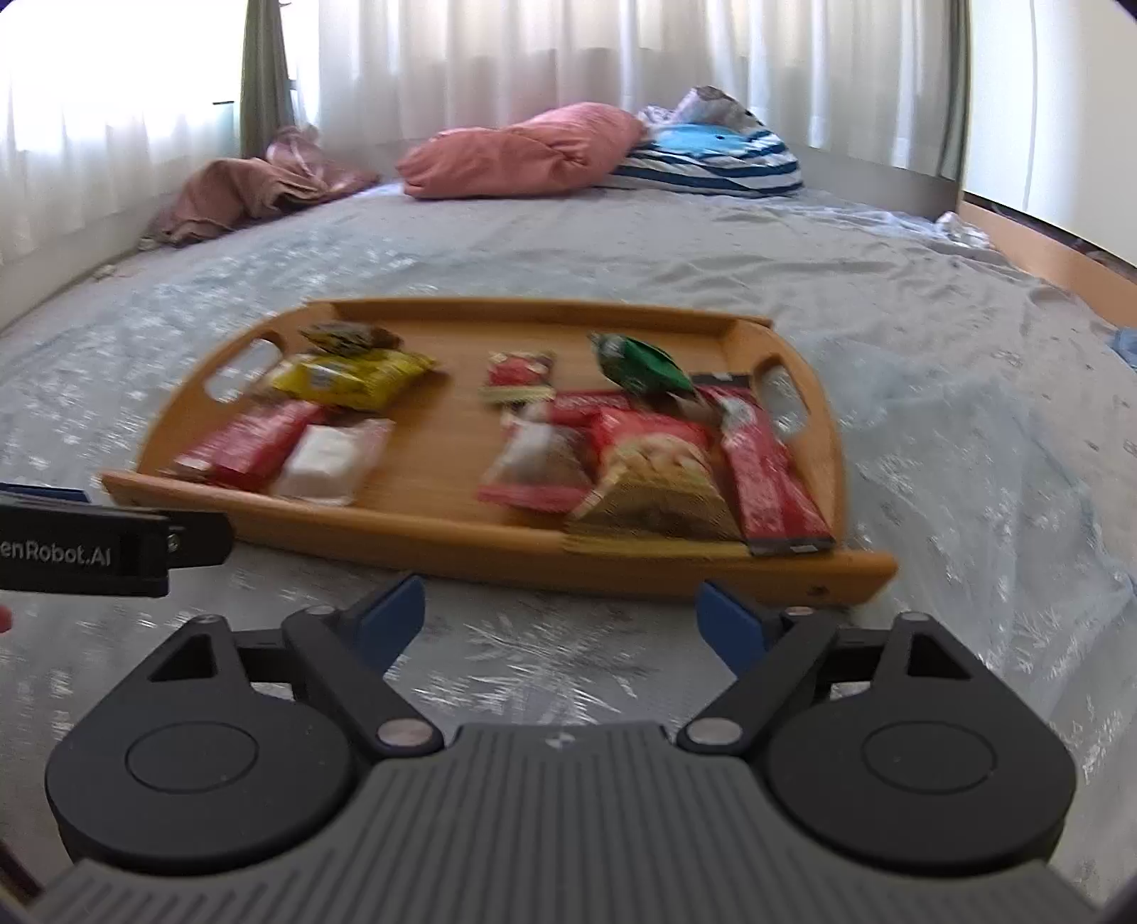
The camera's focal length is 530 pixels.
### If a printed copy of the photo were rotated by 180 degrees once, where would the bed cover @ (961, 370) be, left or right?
left

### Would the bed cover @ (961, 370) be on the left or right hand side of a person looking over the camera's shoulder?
right

